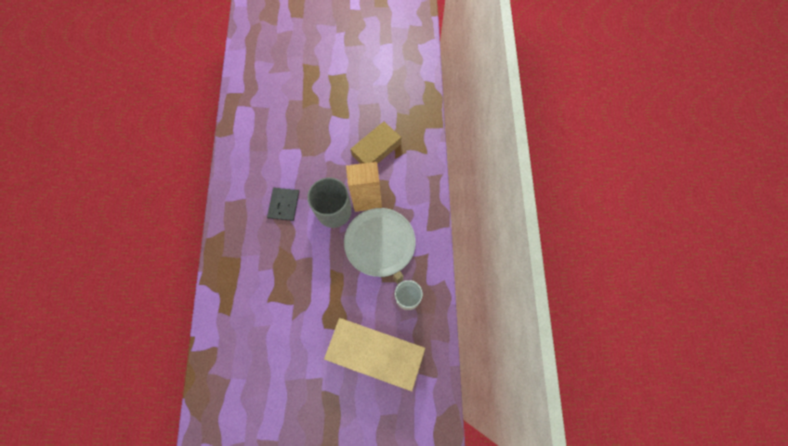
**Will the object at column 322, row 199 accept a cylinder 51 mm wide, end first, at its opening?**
yes

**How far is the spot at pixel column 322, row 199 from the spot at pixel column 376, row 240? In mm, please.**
172 mm

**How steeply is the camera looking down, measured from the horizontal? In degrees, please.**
72 degrees

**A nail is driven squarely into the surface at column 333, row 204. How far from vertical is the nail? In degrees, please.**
0 degrees

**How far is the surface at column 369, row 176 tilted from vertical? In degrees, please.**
90 degrees

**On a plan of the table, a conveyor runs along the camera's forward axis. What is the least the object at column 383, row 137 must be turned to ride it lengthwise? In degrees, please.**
48 degrees

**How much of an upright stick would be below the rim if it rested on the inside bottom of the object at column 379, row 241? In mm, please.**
10 mm

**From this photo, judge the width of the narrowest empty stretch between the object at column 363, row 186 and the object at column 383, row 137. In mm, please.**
56 mm

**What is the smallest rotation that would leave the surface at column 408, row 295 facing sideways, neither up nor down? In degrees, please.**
90 degrees

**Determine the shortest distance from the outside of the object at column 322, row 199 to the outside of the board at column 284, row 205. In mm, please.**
50 mm

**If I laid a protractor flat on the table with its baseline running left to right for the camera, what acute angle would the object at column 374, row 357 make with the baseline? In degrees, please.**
19 degrees

